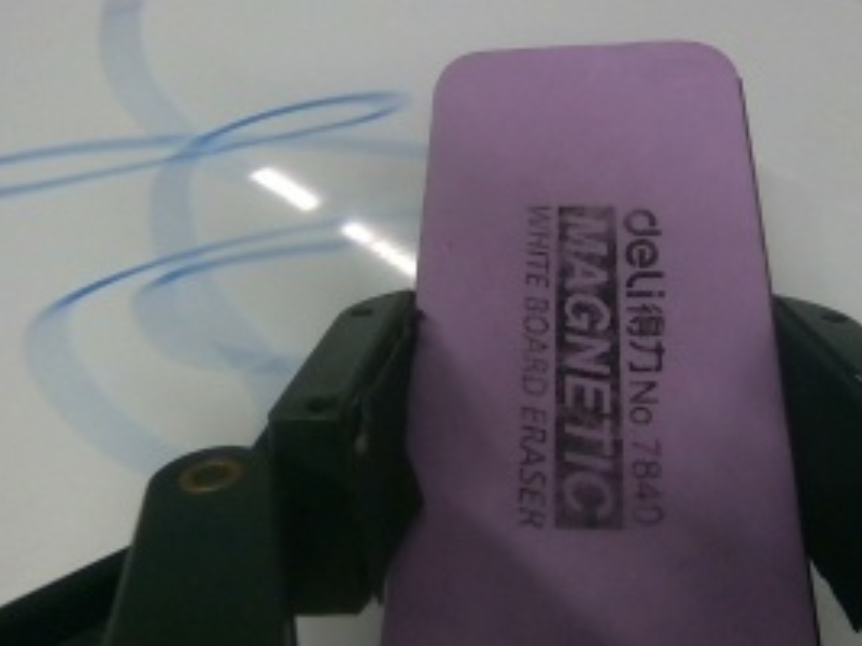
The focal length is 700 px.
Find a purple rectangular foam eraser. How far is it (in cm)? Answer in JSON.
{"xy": [602, 579], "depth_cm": 7.5}
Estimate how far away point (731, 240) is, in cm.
8.7
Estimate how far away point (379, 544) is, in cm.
7.4
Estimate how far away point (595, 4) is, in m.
0.165
